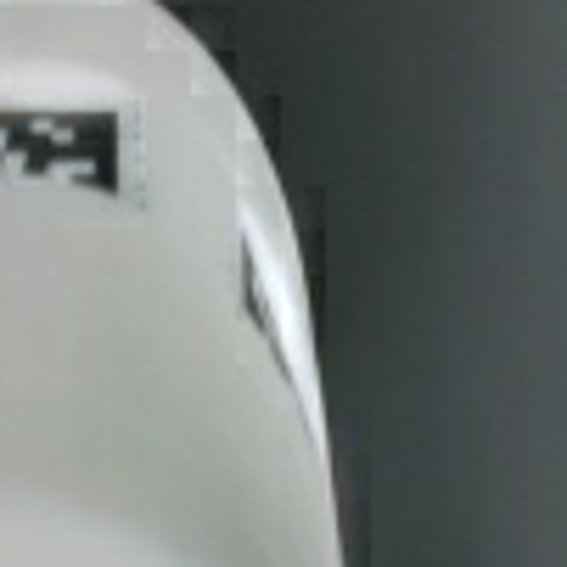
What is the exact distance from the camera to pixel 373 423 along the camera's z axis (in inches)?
8.12

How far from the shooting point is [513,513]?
213mm

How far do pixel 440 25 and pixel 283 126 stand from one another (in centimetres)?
3.7

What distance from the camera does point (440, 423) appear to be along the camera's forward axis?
0.683 ft

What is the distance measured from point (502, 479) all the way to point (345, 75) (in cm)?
6.7

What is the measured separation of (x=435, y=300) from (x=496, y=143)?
2.4cm

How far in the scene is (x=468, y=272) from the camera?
20.5 cm

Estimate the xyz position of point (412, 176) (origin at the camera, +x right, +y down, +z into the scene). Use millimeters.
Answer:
(29, -13, 200)

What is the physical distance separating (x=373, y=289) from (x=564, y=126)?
48 mm

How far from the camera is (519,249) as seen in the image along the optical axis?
0.205m

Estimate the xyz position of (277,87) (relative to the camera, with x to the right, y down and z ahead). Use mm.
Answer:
(-1, -24, 193)

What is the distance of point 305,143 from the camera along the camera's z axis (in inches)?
7.69

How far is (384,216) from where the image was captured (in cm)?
20.0

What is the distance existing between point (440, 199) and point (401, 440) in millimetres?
33

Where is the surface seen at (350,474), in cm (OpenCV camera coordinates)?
(1.6, 2.5, 20.6)

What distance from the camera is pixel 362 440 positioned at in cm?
20.6

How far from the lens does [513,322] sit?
207 mm
